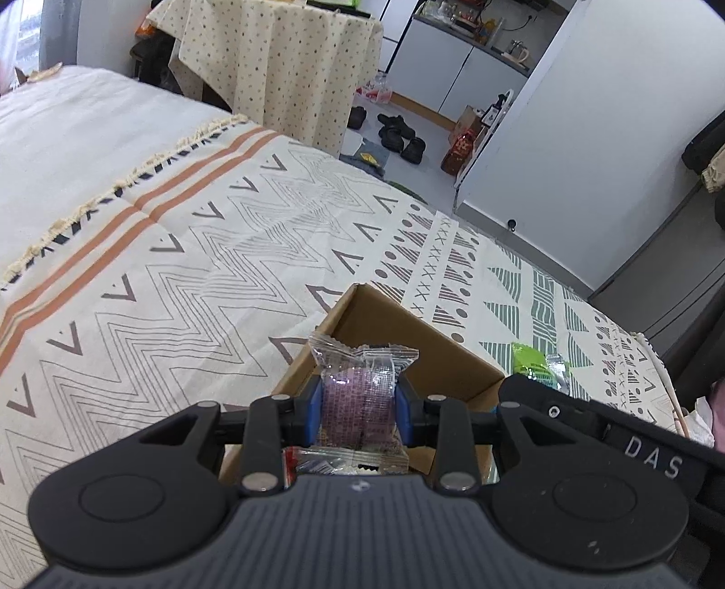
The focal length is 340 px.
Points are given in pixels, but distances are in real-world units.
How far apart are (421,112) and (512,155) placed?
1249mm

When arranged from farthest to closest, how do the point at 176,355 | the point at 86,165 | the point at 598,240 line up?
the point at 598,240
the point at 86,165
the point at 176,355

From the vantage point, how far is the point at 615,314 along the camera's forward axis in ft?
4.275

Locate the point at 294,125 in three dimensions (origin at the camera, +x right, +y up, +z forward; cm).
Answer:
(-14.7, 40.6, 69.3)

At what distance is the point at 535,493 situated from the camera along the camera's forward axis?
2.01 inches

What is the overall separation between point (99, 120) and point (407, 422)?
723mm

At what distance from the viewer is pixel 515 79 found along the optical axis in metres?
1.811

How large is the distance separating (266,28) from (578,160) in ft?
4.368

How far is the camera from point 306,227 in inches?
17.43

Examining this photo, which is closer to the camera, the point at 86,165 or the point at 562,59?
the point at 86,165

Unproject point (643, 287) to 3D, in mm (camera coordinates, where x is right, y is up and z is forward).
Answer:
(1325, 64, 1149)

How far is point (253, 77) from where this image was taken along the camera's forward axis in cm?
55.1

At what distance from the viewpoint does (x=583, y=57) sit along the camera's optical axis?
2.800 feet

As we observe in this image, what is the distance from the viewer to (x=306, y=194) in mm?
491

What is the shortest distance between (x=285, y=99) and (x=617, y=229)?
1537 millimetres

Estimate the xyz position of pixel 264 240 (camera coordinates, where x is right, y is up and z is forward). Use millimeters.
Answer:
(-115, 75, 400)

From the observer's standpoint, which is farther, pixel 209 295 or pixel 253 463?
pixel 209 295

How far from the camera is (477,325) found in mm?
436

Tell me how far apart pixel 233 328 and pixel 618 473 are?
0.313 meters

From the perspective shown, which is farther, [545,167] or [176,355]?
[545,167]

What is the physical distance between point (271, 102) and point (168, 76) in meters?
0.642

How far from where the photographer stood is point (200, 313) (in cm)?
30.5

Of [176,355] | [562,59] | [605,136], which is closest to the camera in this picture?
[176,355]
